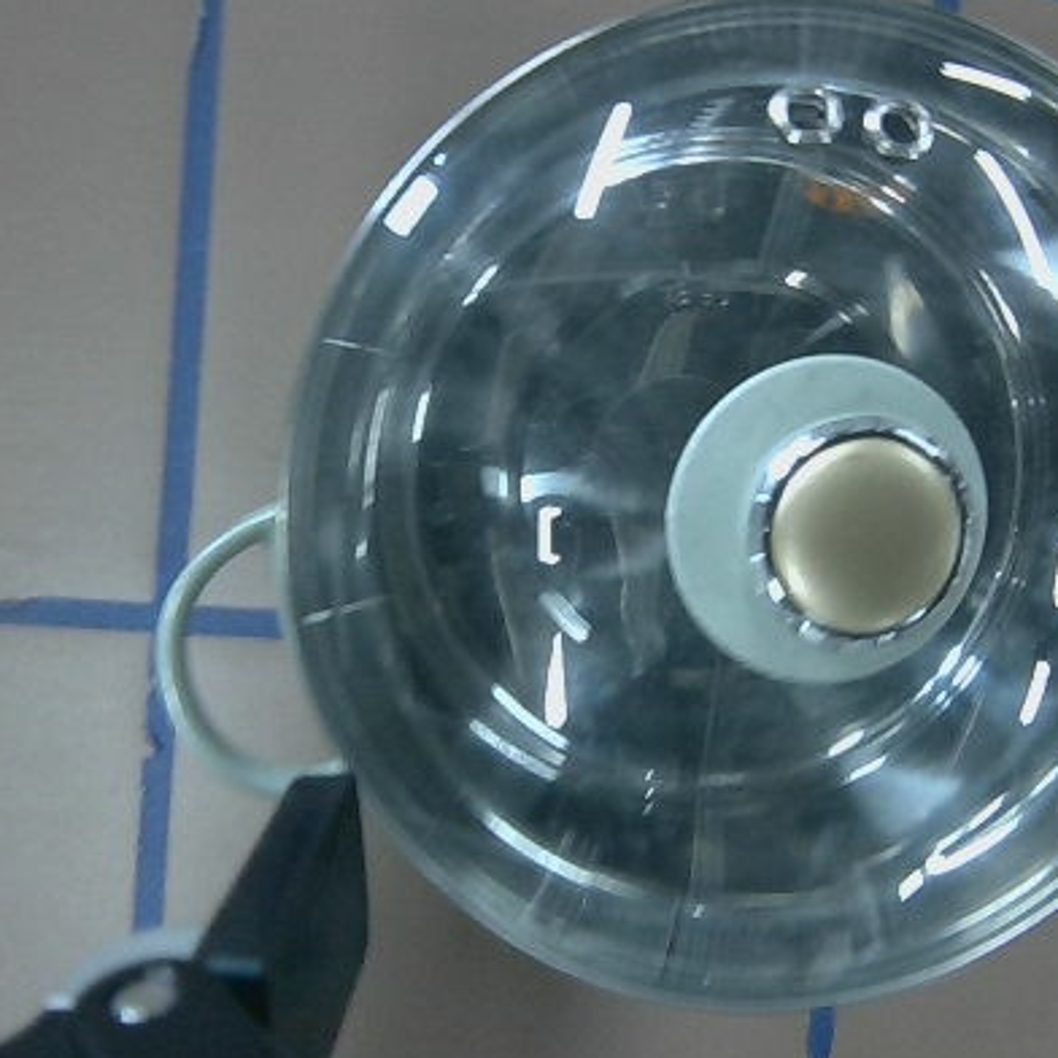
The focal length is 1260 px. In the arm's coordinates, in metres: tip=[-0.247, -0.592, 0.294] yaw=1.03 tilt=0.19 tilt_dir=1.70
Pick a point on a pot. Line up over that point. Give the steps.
Pot: pixel (767, 516)
Going straight down, the gripper lands at: (574, 551)
Offset right in the picture ≈ 0.023 m
Offset up in the picture ≈ 0.029 m
Picture right, in the arm's axes = (cos(yaw), sin(yaw)) = (cos(1.03), sin(1.03)) = (0.515, 0.857)
Picture up, in the arm's axes = (-sin(yaw), cos(yaw)) = (-0.857, 0.515)
Move = offset right × picture right + offset up × picture up = 0.023 × (0.515, 0.857) + 0.029 × (-0.857, 0.515) = (-0.013, 0.035) m
Goal = tip + move = (-0.247, -0.592) + (-0.013, 0.035) = (-0.260, -0.557) m
Length of the move = √((-0.013)² + 0.035²) = 0.037 m
Already lined up (within 0.02 m)? 0.037 ≥ 0.02, so no
